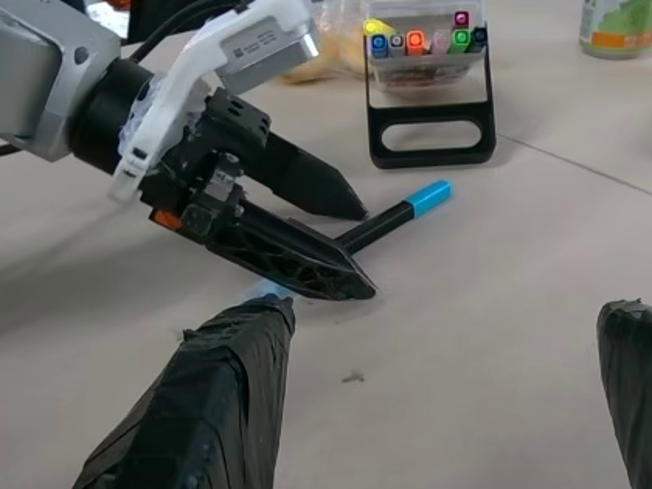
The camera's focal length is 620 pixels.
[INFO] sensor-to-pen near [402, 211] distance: 316mm.
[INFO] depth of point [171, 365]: 74mm.
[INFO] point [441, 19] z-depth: 360mm.
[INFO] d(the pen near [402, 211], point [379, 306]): 69mm.
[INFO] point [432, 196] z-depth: 325mm.
